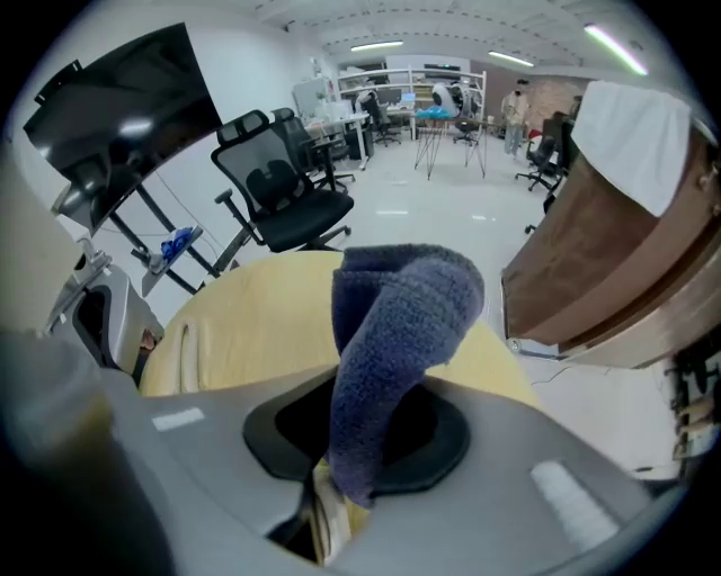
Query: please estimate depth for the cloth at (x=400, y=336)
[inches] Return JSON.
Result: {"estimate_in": 2.3}
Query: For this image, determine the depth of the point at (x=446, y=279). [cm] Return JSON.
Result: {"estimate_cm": 6.3}
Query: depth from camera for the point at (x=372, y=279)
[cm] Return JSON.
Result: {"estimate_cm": 7.2}
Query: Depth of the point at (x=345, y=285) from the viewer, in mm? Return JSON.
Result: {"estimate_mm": 80}
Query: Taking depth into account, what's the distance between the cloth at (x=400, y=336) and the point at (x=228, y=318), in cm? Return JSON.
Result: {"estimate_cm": 25.8}
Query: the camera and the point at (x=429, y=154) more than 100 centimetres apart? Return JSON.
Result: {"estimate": true}
